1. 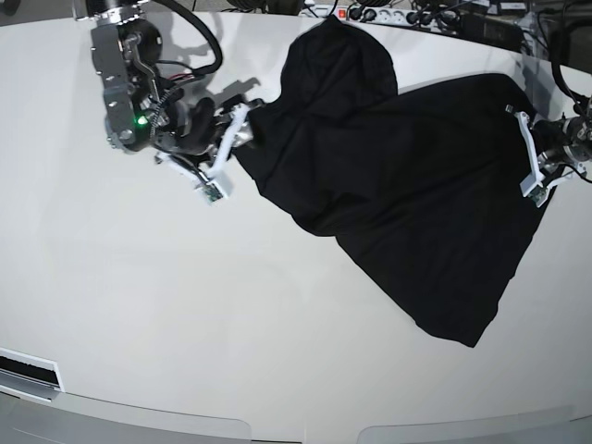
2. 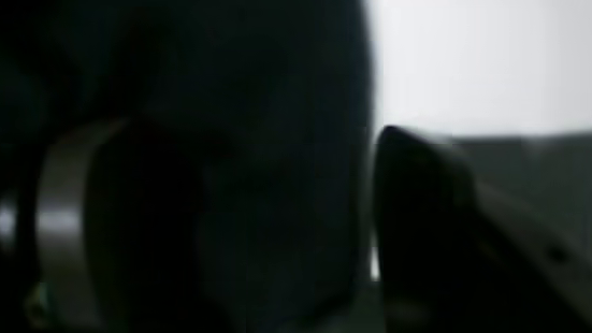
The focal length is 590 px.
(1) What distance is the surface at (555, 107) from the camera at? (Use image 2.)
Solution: It's about 127 mm away.
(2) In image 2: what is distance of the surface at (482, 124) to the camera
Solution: That's 130 mm.
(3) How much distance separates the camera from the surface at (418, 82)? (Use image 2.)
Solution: It's roughly 131 mm from the lens.
